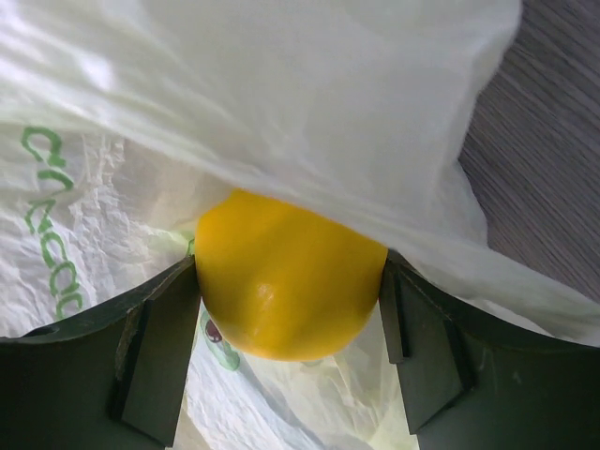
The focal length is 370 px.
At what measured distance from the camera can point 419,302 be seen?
10.2cm

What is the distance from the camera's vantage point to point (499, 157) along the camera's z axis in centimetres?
19.1

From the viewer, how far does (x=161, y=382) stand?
0.103m

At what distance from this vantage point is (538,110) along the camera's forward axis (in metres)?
0.176

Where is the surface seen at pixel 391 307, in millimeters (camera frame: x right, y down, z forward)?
(30, 28, 124)

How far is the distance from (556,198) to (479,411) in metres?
0.147

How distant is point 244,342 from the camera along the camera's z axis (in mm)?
127

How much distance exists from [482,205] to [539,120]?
0.163ft

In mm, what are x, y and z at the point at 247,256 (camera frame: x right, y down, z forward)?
(-17, 10, 120)

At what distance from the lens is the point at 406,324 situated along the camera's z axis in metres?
0.113

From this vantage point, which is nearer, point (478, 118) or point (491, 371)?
point (491, 371)

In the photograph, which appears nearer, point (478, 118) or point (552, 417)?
point (552, 417)

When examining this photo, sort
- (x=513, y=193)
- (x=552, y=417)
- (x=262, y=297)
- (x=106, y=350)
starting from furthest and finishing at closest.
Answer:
(x=513, y=193), (x=262, y=297), (x=106, y=350), (x=552, y=417)

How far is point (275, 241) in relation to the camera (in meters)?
0.120

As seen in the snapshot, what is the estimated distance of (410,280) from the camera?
114mm

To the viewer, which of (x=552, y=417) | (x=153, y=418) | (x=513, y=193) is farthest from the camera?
(x=513, y=193)

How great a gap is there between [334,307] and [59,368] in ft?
0.264

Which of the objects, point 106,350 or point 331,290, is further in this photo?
point 331,290

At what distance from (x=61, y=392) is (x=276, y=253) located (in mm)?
69

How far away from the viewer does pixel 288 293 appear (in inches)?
4.61

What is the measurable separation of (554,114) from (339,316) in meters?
0.144

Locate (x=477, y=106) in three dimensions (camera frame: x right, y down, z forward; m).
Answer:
(0.093, -0.063, 0.193)
